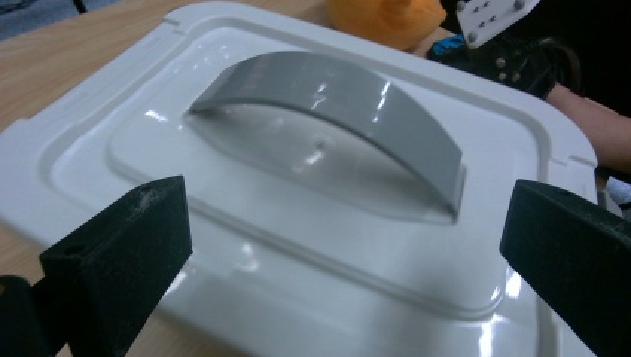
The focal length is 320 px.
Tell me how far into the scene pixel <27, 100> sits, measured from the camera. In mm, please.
Approximately 322 millimeters.
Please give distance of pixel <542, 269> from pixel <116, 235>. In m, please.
That's roughly 0.095 meters.
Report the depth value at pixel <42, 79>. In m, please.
Its depth is about 0.341 meters.
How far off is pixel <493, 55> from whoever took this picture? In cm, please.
Approximately 24.7 centimeters.
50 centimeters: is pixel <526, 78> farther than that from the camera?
no
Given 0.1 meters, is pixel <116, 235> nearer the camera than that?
yes
